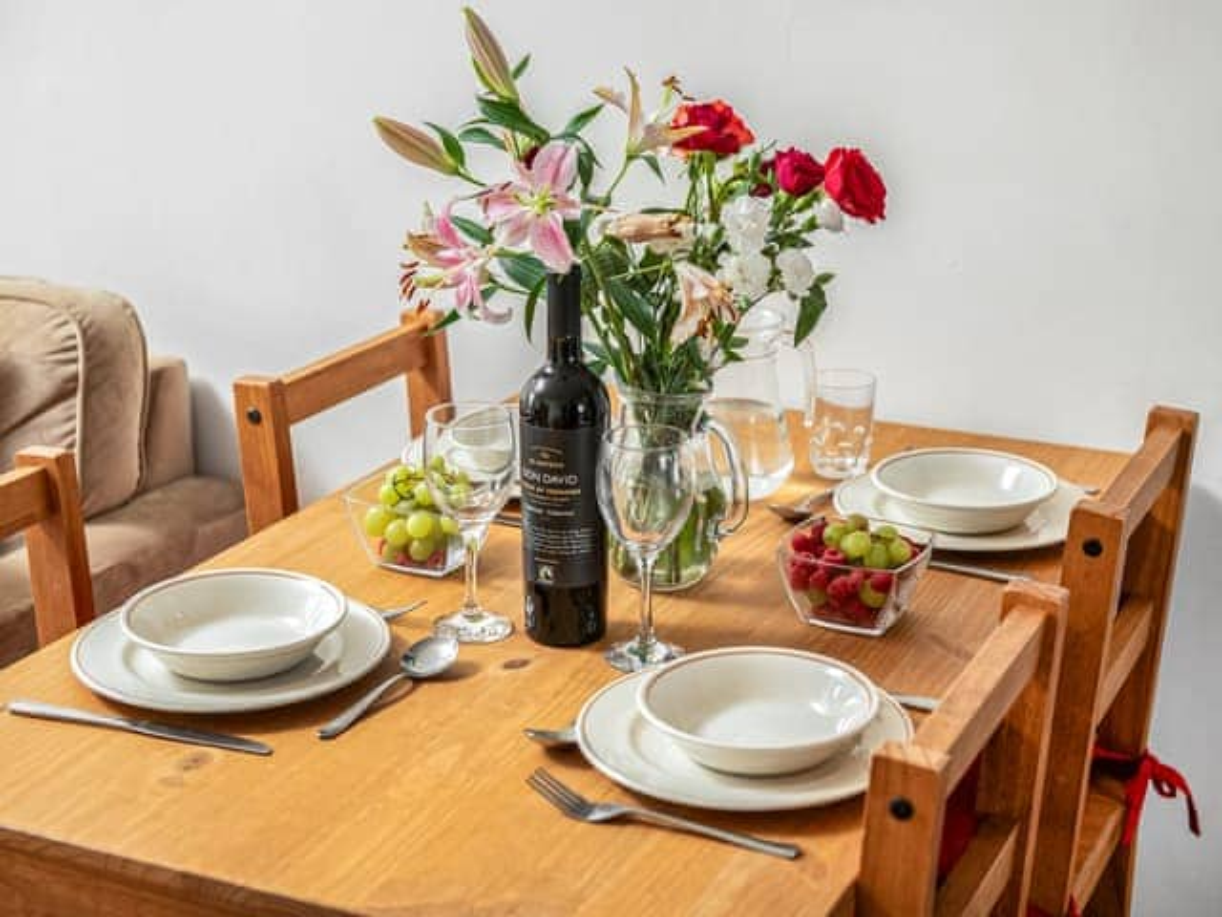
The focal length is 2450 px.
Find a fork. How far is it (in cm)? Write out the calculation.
Pixel: (646, 814)
Edge pixels: (527, 784), (800, 854)
Size in the image = √((800 - 527)² + (854 - 784)²) = 282 px
Real size ≈ 20.1 cm
Distance = focal length · real size / size in the image = 2450 · 20.1 / 282 = 174.6 cm
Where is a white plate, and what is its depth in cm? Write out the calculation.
Pixel: (711, 788)
Edge pixels: (581, 746), (909, 738)
Size in the image = √((909 - 581)² + (746 - 738)²) = 328 px
Real size ≈ 23.8 cm
Distance = focal length · real size / size in the image = 2450 · 23.8 / 328 = 177.8 cm
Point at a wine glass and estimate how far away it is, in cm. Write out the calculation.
Pixel: (644, 516)
Edge pixels: (640, 669), (646, 425)
Size in the image = √((646 - 640)² + (669 - 425)²) = 244 px
Real size ≈ 18.9 cm
Distance = focal length · real size / size in the image = 2450 · 18.9 / 244 = 189.8 cm
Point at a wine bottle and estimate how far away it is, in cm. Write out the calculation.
Pixel: (562, 482)
Edge pixels: (562, 276), (566, 642)
Size in the image = √((566 - 562)² + (642 - 276)²) = 366 px
Real size ≈ 29.1 cm
Distance = focal length · real size / size in the image = 2450 · 29.1 / 366 = 194.8 cm
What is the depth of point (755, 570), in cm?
217.1
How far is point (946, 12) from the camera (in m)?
2.471
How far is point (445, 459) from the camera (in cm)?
197.5
